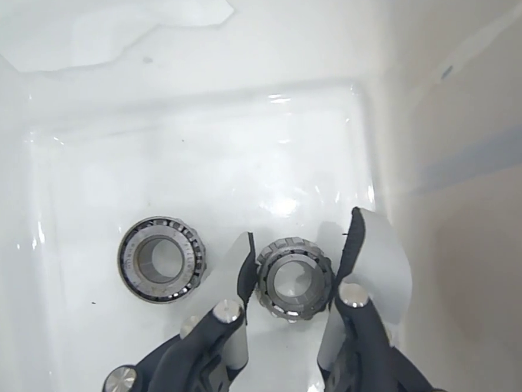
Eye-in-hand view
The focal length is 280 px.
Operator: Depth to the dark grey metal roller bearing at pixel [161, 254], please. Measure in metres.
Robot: Approx. 0.13 metres
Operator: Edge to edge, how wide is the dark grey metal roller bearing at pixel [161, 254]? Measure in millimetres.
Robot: Approx. 36 millimetres
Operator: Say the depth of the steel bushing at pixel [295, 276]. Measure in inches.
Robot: Approx. 5 inches
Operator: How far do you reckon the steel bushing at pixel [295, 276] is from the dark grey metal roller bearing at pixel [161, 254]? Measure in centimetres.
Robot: Approx. 6 centimetres
